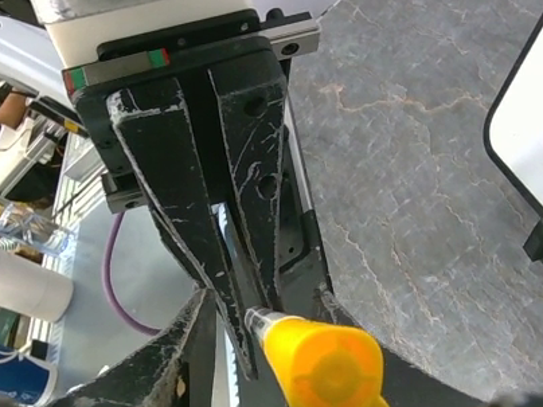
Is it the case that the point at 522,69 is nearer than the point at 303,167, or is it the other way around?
the point at 522,69

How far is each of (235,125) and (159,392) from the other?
9.5cm

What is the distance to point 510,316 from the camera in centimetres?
33.6

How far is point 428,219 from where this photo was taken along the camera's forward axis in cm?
41.8

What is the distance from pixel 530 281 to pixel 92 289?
62.2 cm

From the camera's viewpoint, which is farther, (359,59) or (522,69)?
(359,59)

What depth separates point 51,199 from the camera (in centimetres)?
142.0

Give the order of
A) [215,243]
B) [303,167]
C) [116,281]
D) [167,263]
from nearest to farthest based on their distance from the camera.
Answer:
[215,243] → [303,167] → [167,263] → [116,281]

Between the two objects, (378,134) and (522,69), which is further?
(378,134)

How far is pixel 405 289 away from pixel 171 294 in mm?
319

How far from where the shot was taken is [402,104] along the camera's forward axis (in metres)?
0.503

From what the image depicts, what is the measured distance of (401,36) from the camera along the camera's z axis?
0.551 m

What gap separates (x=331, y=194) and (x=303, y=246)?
0.059 metres

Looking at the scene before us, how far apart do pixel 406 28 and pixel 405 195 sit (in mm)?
205

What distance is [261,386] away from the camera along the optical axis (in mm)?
452

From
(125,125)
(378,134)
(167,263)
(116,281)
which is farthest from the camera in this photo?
(116,281)

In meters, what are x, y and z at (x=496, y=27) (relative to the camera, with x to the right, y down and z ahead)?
(0.196, -0.153, 0.465)

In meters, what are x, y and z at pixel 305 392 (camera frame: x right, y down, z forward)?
(0.005, 0.026, 0.071)

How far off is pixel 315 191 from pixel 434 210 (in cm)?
14.3

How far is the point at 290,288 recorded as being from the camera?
487 mm

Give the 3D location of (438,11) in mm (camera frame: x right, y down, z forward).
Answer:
(165, -189, 529)

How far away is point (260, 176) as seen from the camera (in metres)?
0.177

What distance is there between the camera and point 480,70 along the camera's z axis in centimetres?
45.5
